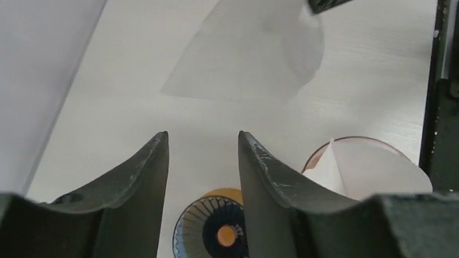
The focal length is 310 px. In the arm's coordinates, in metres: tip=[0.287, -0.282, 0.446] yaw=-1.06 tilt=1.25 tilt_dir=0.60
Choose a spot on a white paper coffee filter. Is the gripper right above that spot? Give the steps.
White paper coffee filter: at (359, 169)
Spot straight below the gripper: (266, 194)
Gap right in the picture ≈ 0.110 m
Gap up in the picture ≈ 0.007 m
Picture right, in the arm's axes = (cos(yaw), sin(yaw)) = (cos(-1.06), sin(-1.06)) = (0.489, -0.872)
Picture up, in the arm's axes = (-sin(yaw), cos(yaw)) = (0.872, 0.489)
Move = gap right × picture right + gap up × picture up = 0.110 × (0.489, -0.872) + 0.007 × (0.872, 0.489) = (0.060, -0.092) m
Target = tip + move = (0.287, -0.282) + (0.060, -0.092) = (0.347, -0.374) m
Distance to move = √(0.060² + (-0.092)²) = 0.110 m
Lined up (within 0.02 m)? 0.110 ≥ 0.02, so no
